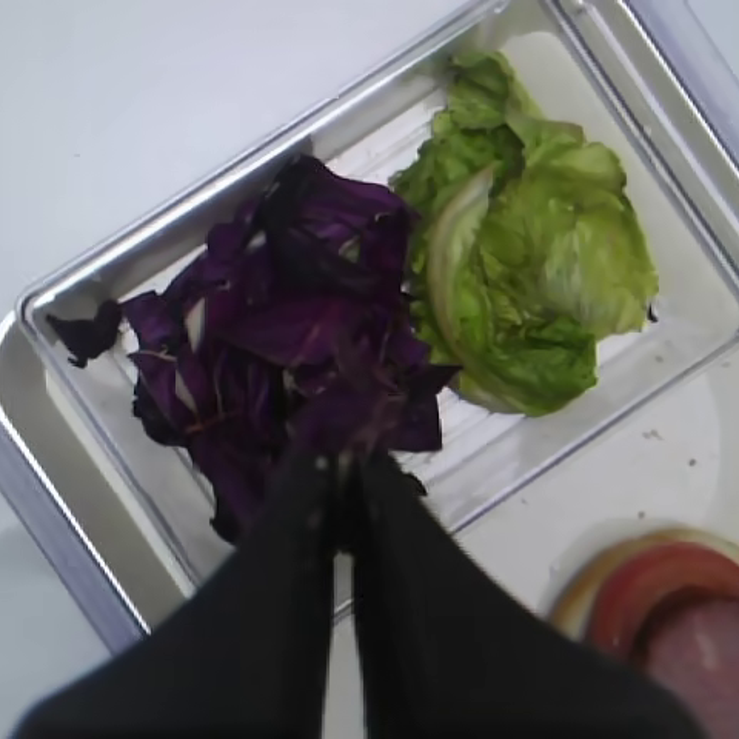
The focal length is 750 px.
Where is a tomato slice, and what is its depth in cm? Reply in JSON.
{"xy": [675, 570], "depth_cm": 25.5}
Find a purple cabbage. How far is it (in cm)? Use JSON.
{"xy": [279, 345], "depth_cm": 23.8}
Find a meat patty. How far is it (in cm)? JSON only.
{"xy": [719, 653], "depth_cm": 24.5}
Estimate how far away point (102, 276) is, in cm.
24.8
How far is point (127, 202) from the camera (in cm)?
27.4
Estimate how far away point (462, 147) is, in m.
0.258
